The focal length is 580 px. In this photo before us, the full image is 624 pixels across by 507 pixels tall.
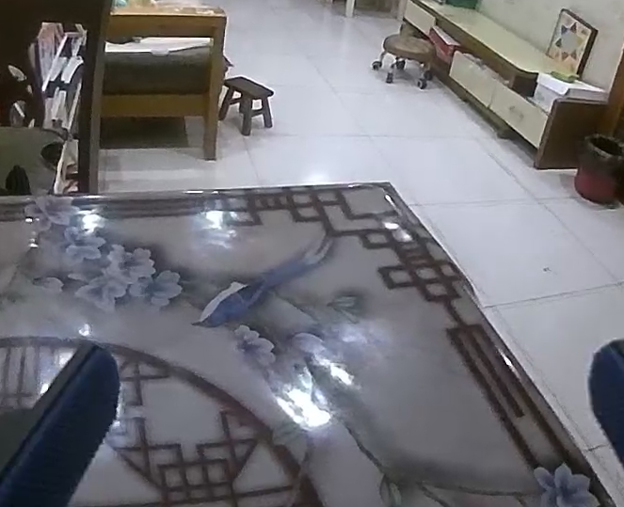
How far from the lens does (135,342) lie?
0.509 m

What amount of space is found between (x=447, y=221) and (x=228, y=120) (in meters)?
1.106

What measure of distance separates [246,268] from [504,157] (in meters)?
2.352

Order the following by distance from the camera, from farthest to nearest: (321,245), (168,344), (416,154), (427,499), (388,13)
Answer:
(388,13)
(416,154)
(321,245)
(168,344)
(427,499)

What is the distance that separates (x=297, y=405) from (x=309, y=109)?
2.496 m

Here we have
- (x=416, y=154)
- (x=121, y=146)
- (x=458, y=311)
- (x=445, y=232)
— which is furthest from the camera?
(x=416, y=154)

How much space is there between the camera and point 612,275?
1.992 m

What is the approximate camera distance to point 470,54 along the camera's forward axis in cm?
315.2

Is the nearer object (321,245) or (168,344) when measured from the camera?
(168,344)

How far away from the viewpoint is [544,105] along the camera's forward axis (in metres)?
2.575

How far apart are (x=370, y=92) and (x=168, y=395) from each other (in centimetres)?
288.7

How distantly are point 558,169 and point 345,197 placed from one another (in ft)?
7.446

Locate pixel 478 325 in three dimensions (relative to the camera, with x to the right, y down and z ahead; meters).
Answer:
(0.172, 0.078, 0.586)

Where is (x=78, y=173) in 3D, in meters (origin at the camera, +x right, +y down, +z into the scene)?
(-0.439, -0.140, 1.017)

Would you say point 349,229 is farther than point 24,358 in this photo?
Yes

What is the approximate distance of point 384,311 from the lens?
588mm

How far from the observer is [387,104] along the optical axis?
3.026 meters

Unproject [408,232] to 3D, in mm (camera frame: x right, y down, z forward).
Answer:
(118, -25, 708)

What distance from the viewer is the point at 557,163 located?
8.794 ft

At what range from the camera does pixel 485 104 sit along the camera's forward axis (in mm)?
3016

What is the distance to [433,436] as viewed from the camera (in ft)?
1.532

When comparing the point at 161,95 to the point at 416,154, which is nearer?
the point at 161,95

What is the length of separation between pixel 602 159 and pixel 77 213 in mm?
2338
